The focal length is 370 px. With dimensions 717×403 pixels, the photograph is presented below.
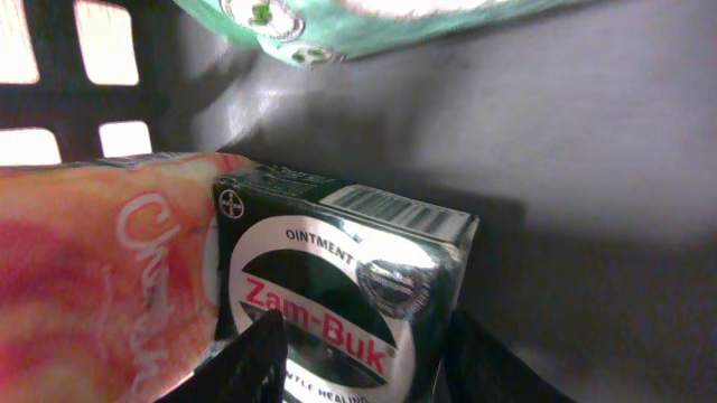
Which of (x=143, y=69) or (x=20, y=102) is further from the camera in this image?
(x=143, y=69)

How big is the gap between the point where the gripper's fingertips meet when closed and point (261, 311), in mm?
27

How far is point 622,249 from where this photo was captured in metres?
0.08

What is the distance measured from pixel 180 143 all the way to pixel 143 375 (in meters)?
0.07

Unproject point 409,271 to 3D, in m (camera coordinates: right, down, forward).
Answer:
(0.010, 0.014, 0.074)

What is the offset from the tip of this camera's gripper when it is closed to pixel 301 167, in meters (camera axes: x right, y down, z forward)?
(-0.016, -0.044, 0.009)

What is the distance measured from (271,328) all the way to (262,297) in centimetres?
1.3

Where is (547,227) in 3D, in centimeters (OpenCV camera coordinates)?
(4.3, 0.6, 8.4)

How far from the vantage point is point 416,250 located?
0.07 meters

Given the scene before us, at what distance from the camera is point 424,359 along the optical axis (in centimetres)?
7.9

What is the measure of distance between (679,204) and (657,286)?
0.73 inches

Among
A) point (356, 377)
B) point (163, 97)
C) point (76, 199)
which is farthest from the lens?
point (163, 97)

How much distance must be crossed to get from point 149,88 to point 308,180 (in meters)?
0.06

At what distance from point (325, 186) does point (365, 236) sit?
0.02 meters

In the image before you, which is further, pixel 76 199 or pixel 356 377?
pixel 356 377

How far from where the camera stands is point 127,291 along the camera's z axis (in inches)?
2.98

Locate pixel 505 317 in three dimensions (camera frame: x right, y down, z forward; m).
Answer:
(0.037, 0.030, 0.093)

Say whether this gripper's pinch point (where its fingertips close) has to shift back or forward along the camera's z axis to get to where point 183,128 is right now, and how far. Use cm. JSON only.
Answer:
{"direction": "forward", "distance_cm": 1.9}

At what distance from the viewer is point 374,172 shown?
0.10m

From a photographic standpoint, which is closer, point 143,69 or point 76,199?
point 76,199

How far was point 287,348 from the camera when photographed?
3.78 inches

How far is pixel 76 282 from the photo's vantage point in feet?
0.22

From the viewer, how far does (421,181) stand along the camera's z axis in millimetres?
92

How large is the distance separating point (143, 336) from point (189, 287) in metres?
0.01

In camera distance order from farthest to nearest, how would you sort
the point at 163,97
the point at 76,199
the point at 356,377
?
the point at 163,97 > the point at 356,377 > the point at 76,199

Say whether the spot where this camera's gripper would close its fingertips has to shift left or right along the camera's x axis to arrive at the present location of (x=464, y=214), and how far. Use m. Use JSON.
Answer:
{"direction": "right", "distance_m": 0.025}

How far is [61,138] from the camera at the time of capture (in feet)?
0.30
